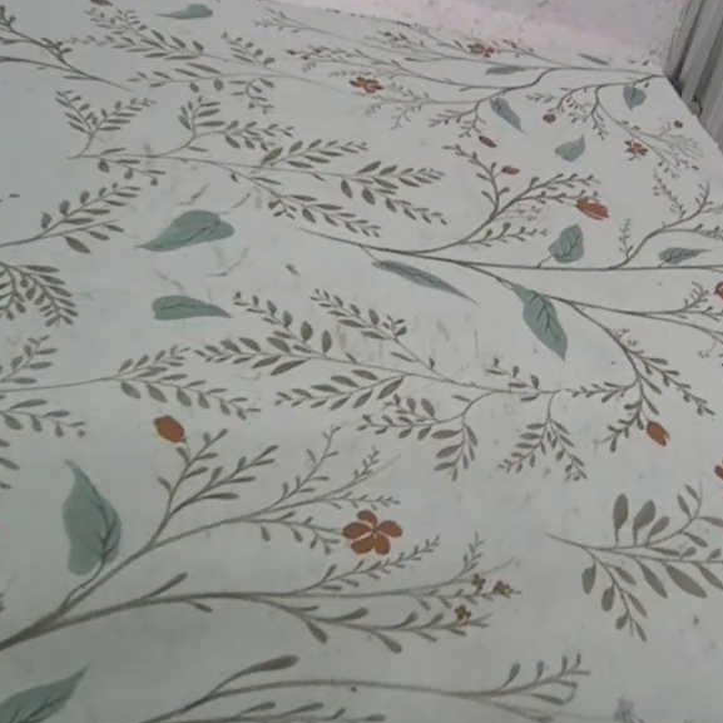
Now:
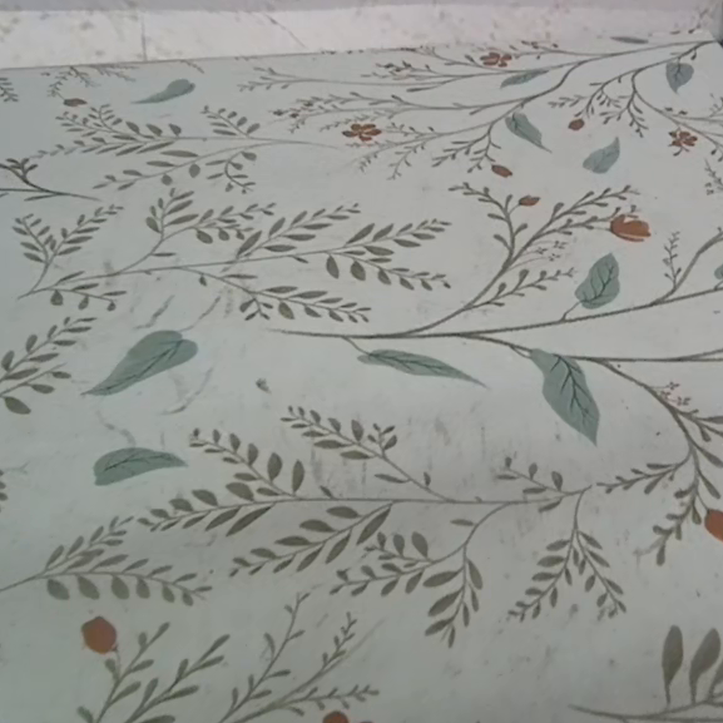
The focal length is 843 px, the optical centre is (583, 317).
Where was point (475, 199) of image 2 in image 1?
[465, 160]
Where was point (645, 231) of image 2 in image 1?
[605, 212]
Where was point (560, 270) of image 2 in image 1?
[536, 228]
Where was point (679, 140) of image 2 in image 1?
[633, 149]
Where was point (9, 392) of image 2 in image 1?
[69, 233]
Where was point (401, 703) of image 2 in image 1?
[417, 512]
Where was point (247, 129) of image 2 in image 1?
[263, 60]
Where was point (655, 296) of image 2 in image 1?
[612, 263]
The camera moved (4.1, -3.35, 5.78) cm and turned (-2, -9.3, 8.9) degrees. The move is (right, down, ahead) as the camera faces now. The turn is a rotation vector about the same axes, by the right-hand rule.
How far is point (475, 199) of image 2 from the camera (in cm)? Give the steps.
Same point in image 1: (465, 160)
Lens distortion: small, but non-square pixels can throw off triangulation
Depth ≈ 33.5 cm
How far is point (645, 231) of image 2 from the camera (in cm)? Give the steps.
Same point in image 1: (605, 212)
Lens distortion: small
Without the rotation = (605, 212) rotated by (2, 9.3, -8.9) degrees = (724, 167)
Disparity in x = 724 - 645 = 79 px
Pixels from centre = 724 - 583 = 141 px
Depth = (focal length × move right - pixels from centre × move ahead) / disparity = (843 × 4.1 - 141 × 5.78) / 79 = (3456.3 - 814.98) / 79 = 2641.32 / 79 = 33.4 cm
